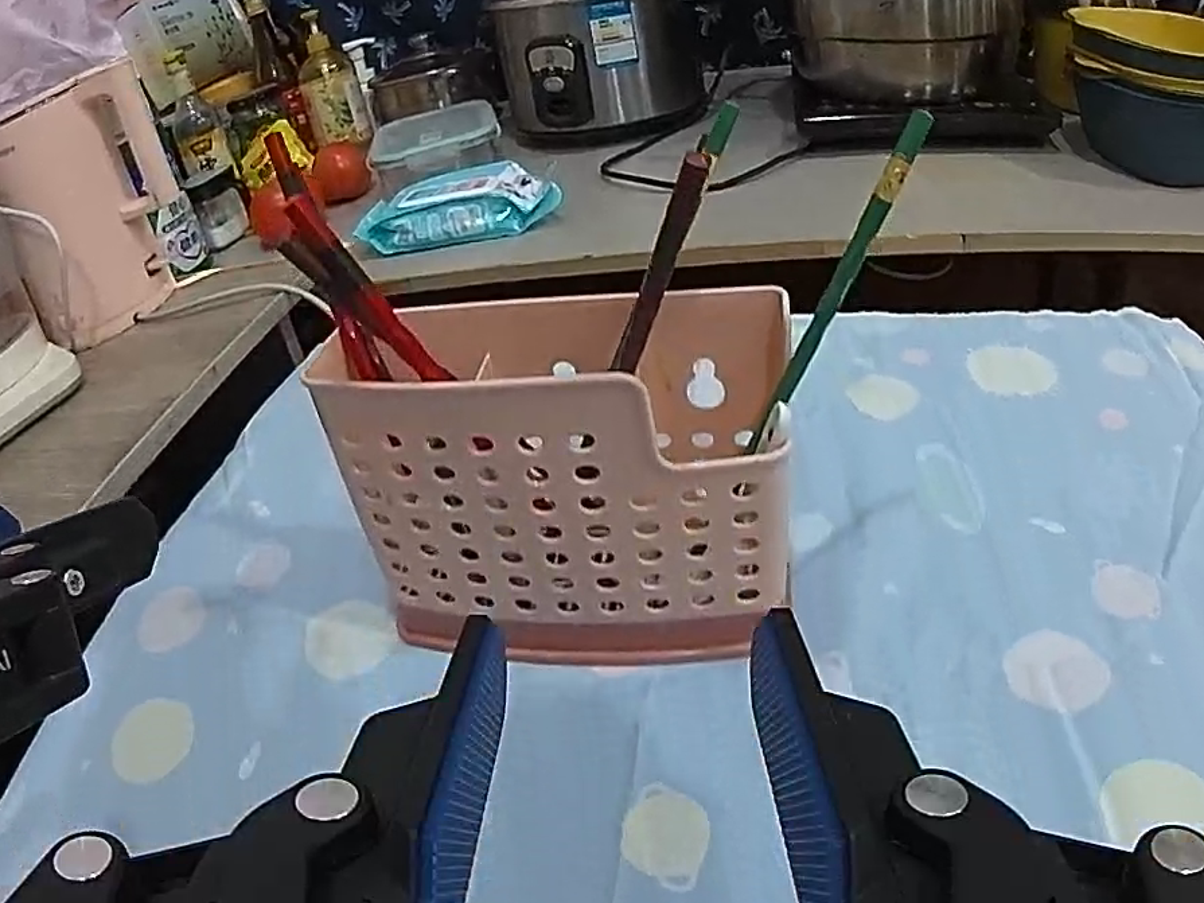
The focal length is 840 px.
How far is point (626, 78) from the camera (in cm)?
88.8
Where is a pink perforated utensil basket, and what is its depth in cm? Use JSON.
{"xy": [567, 485], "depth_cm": 31.1}
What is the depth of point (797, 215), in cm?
68.6
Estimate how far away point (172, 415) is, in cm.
53.9
